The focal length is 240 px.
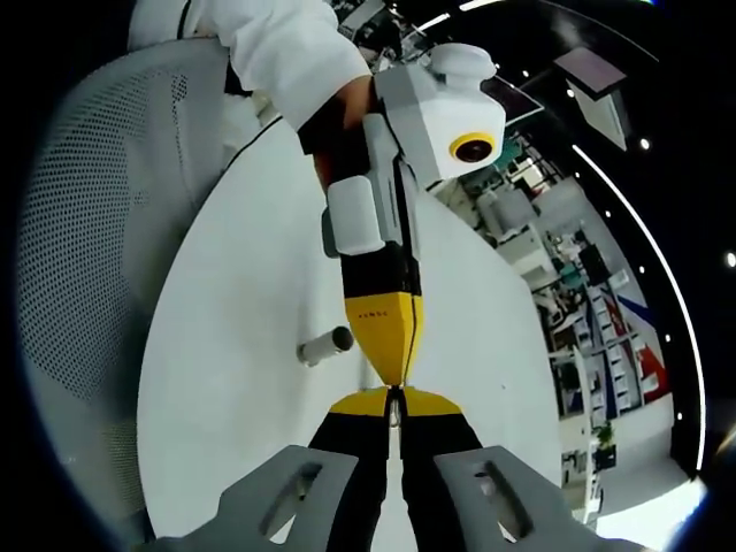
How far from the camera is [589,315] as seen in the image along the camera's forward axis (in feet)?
12.175

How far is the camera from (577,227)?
3979mm

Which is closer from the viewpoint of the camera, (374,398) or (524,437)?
(374,398)

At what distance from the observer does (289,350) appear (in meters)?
0.207

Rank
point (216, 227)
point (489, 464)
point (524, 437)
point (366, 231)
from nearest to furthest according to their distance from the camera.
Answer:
point (489, 464)
point (366, 231)
point (216, 227)
point (524, 437)

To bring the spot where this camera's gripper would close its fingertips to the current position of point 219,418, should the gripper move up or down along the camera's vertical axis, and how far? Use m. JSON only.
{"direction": "down", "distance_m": 0.043}

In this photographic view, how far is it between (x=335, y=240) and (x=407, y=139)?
0.227ft

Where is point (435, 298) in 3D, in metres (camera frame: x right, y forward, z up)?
(0.090, 0.407, -0.027)

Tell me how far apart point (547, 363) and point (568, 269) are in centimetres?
327.9

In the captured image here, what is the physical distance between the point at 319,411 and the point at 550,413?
2.869ft

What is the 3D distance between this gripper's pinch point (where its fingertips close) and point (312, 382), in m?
0.111

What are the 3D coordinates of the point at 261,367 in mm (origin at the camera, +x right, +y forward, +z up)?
(-102, 182, -72)

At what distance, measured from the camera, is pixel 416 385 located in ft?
0.959

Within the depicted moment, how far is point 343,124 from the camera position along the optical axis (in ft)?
0.351

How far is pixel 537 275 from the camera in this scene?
3.211 metres

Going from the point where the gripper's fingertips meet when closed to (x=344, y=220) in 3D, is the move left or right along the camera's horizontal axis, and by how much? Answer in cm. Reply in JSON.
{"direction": "left", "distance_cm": 1.9}

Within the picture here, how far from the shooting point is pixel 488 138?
11.0 cm

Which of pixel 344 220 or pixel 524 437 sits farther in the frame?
pixel 524 437

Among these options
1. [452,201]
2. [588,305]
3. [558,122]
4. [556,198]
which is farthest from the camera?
[556,198]

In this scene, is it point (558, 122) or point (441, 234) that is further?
point (558, 122)

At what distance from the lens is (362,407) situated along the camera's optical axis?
0.089m

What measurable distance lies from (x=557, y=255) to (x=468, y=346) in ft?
14.467

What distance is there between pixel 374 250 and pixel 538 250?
11.386 feet

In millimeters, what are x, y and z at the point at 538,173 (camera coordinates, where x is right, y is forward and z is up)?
(3571, 4339, 2492)

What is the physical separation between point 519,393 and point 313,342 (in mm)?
549

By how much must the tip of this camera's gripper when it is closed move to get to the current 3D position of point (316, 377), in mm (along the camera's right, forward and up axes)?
(-65, 87, -28)

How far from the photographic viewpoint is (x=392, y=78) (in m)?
0.096
